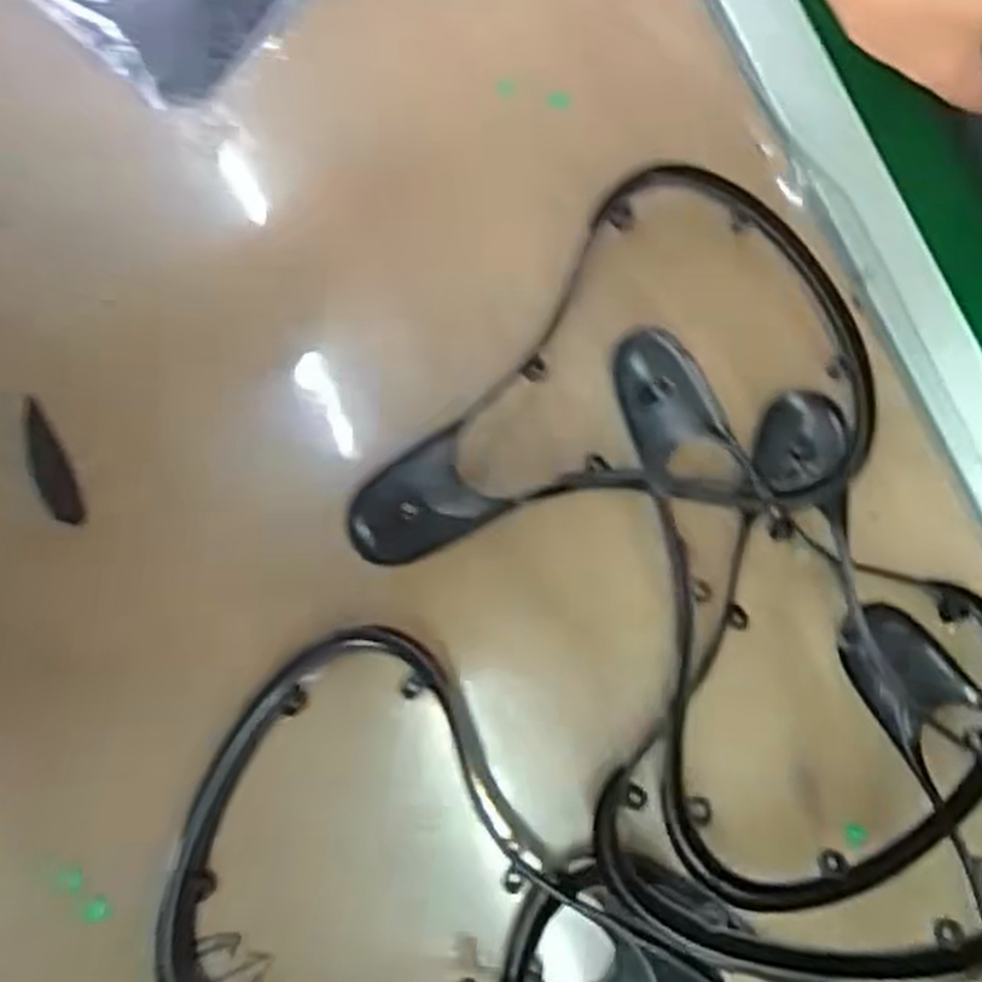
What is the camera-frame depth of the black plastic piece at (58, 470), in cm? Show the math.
Opposite edges: (26, 399), (78, 526)
True span across the line of sight ~ 6.6 cm
Span in pixels = sqrt((78 - 26)**2 + (526 - 399)**2) = 137 px
Focal length ~ 950 px
Depth = focal length * true span / span in pixels = 950 * 6.6 / 137 = 45.8 cm
